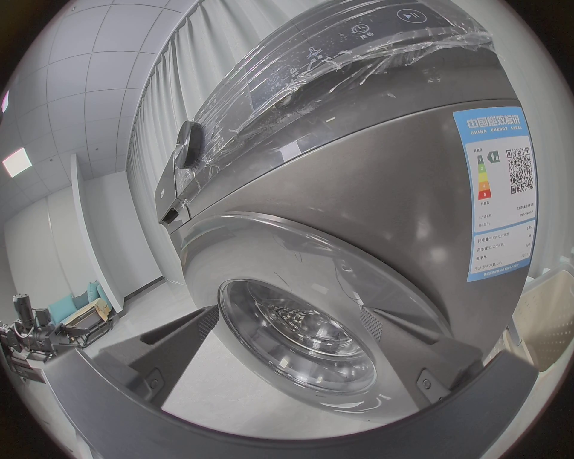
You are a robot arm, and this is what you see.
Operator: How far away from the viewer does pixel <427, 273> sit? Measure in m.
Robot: 0.078 m.
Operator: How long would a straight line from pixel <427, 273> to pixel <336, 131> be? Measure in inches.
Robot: 4.2 in.
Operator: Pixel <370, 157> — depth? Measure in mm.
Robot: 76 mm.
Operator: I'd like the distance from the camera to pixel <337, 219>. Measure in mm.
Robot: 99 mm.
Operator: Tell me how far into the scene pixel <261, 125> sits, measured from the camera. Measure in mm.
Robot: 95 mm.
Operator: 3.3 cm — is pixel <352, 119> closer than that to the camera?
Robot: No.
